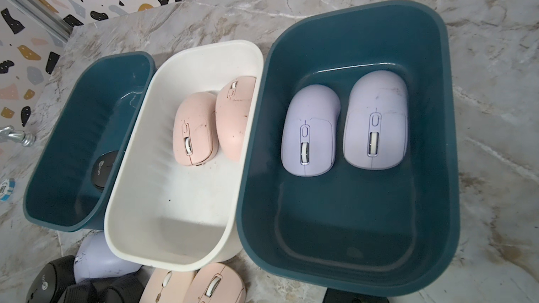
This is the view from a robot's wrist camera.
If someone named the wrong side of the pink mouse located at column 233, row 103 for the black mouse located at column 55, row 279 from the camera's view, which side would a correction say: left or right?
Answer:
Left.
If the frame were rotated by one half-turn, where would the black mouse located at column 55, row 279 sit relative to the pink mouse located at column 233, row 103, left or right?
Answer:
Right.
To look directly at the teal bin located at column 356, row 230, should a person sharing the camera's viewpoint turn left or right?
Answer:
Right.
